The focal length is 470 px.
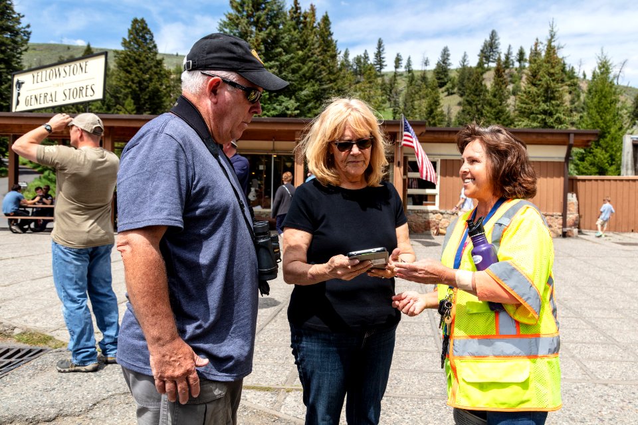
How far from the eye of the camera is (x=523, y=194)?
196 cm

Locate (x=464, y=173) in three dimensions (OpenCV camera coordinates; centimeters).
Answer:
(64, -17, 208)

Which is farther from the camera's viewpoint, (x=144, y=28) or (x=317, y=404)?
(x=144, y=28)

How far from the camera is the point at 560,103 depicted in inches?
1601

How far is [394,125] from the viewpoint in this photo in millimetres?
14008

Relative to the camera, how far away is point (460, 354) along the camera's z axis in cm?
188

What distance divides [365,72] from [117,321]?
2417 inches

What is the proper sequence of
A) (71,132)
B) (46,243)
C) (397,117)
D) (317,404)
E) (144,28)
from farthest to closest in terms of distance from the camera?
1. (397,117)
2. (144,28)
3. (46,243)
4. (71,132)
5. (317,404)

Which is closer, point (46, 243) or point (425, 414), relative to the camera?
point (425, 414)

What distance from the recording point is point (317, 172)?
2.29m

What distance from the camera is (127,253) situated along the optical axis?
1.42 metres

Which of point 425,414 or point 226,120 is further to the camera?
point 425,414

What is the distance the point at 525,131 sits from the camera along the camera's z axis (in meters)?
15.2

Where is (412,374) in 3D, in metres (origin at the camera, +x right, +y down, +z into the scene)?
(0.77, 1.33, 3.89)

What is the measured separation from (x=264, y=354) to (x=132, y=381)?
2.77 meters

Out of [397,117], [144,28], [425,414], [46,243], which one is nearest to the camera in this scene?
[425,414]

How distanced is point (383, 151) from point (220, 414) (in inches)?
56.6

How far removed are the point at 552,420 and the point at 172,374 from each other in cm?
274

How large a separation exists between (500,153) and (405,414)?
2.01 m

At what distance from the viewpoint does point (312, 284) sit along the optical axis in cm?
215

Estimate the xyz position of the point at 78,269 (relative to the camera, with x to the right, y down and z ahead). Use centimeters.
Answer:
(-195, 46, 383)

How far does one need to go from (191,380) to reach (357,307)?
0.88 metres

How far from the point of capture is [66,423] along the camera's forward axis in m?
3.01
